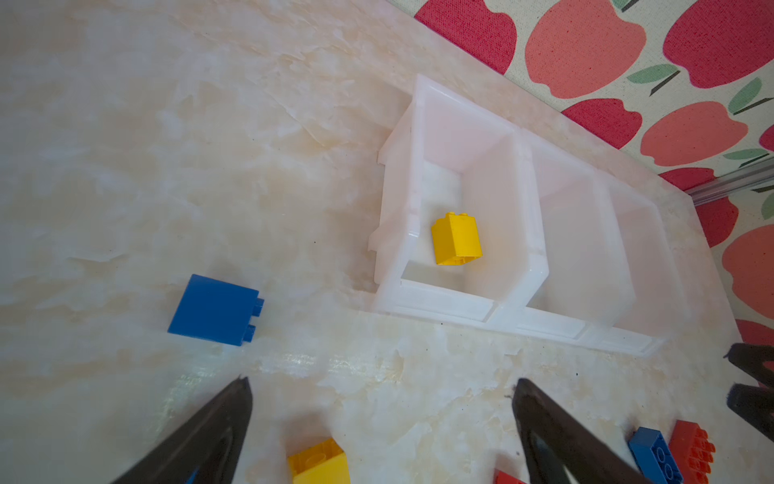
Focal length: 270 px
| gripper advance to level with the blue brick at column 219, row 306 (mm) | 66 |
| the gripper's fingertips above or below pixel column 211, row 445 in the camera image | above |
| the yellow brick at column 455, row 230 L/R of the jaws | right |
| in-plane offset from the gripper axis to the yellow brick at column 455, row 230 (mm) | right 73, down 22 |
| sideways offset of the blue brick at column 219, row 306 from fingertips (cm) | left 9.5 |
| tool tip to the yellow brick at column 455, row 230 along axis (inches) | 6.6 |
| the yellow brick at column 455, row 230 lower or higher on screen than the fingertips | higher |
